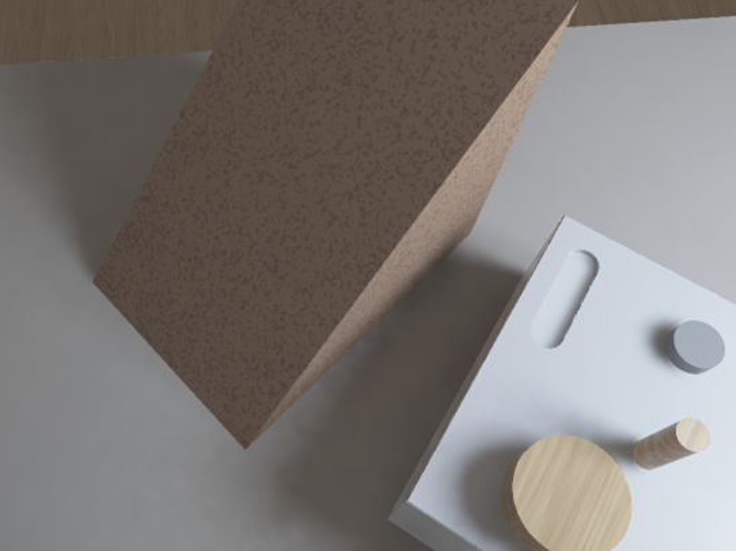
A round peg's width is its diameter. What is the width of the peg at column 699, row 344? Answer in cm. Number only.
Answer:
1.8
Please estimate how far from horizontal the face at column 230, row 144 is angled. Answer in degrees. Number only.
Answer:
47
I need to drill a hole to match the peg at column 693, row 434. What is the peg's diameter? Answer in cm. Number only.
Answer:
1.1
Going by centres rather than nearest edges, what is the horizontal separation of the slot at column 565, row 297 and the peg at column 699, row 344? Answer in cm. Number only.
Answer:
4.8
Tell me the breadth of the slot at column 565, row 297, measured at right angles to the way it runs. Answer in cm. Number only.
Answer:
1.3
